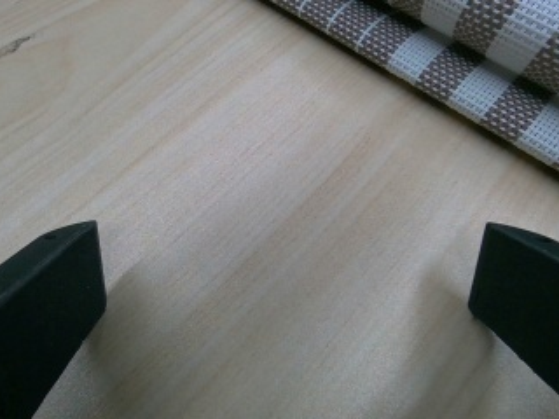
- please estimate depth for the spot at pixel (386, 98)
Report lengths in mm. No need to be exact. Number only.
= 130
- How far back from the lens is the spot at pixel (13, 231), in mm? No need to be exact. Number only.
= 100
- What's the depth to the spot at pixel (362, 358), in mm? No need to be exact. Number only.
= 93
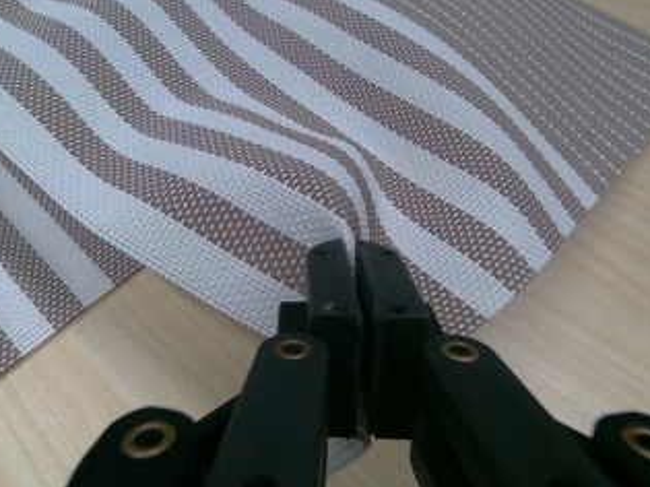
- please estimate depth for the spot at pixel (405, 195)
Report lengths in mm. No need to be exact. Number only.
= 167
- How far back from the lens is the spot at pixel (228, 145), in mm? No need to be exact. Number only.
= 164
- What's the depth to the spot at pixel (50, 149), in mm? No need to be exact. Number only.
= 167
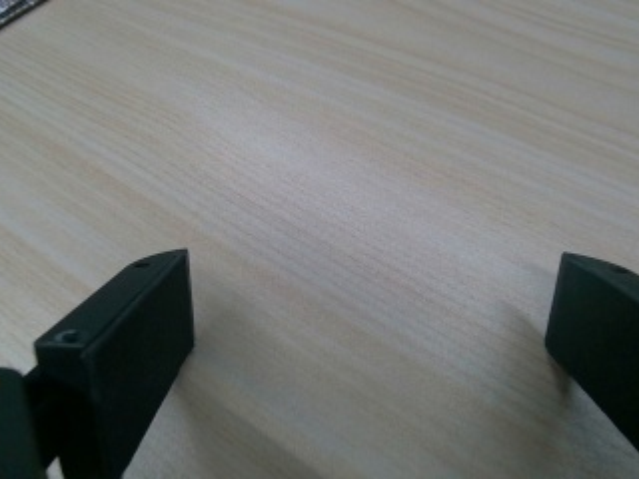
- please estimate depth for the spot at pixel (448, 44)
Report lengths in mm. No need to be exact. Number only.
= 151
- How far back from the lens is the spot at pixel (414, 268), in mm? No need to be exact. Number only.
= 110
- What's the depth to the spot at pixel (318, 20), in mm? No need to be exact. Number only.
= 157
